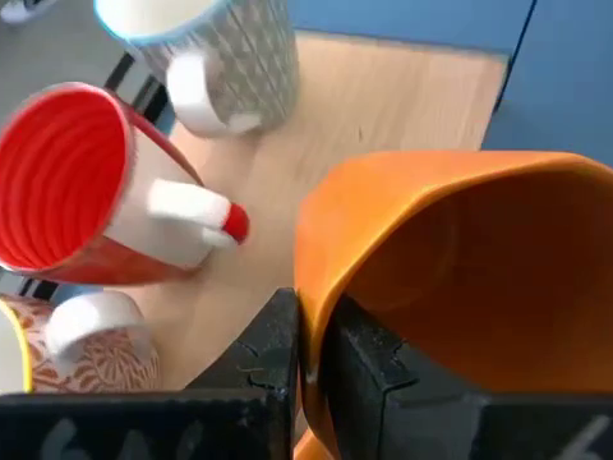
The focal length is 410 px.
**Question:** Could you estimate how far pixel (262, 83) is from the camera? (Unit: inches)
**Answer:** Estimated at 8.5 in.

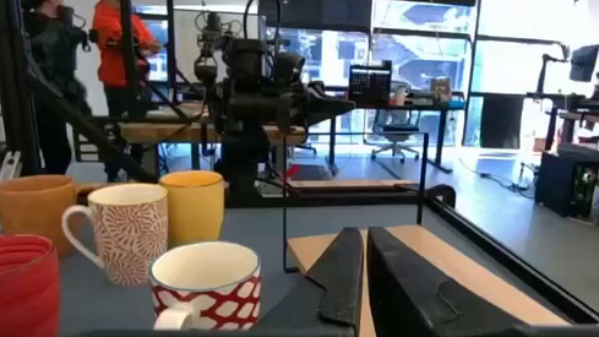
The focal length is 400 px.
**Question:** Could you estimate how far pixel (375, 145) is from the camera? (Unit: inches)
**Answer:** Estimated at 195.4 in.

